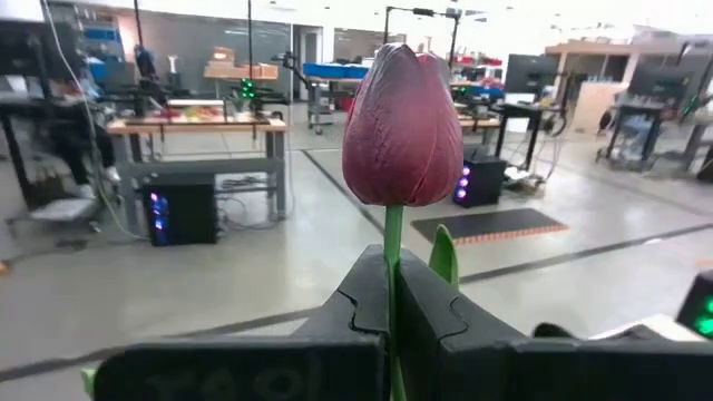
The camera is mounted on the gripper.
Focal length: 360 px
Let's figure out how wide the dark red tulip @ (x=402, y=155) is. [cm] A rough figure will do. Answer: The dark red tulip @ (x=402, y=155) is approximately 3 cm in width.
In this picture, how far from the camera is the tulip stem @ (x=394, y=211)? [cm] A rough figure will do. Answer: The distance from the camera to the tulip stem @ (x=394, y=211) is 10 cm.
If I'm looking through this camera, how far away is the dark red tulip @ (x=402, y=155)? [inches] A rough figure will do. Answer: The camera is separated from the dark red tulip @ (x=402, y=155) by 4 in.
